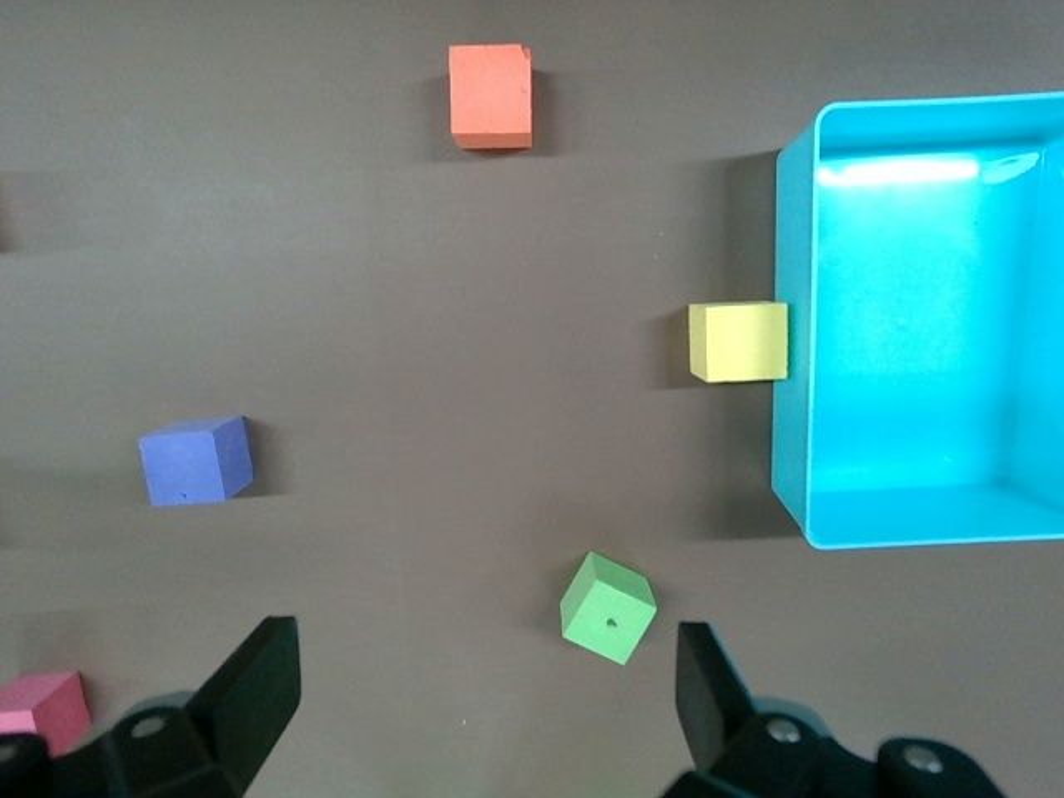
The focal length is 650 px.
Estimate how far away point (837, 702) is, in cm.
62.4
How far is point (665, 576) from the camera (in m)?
0.601
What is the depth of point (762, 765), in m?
0.096
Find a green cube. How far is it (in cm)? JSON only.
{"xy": [607, 607], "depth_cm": 54.2}
